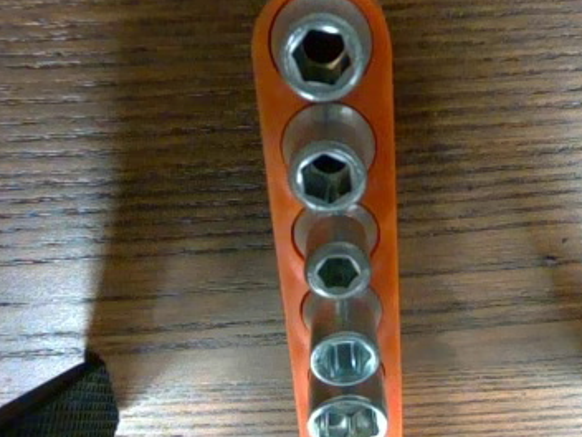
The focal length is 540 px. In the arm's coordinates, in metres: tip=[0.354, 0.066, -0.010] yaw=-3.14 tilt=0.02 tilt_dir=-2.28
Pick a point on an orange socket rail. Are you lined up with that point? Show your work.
Orange socket rail: pixel (371, 98)
Going straight down, the gripper lands at: (365, 388)
Error right in the picture ~ 0.001 m
Error up in the picture ~ 0.055 m
Picture right, in the arm's axes = (cos(yaw), sin(yaw)) = (cos(-3.14), sin(-3.14)) = (-1.000, -0.002)
Picture up, in the arm's axes = (-sin(yaw), cos(yaw)) = (0.002, -1.000)
Move = error right * picture right + error up * picture up = 0.001 * (-1.000, -0.002) + 0.055 * (0.002, -1.000) = (-0.001, -0.055) m
Target = tip + move = (0.354, 0.066) + (-0.001, -0.055) = (0.353, 0.011) m
Length of the move = sqrt((-0.001)**2 + (-0.055)**2) = 0.055 m
Lined up (within 0.02 m)? 0.055 >= 0.02, so no
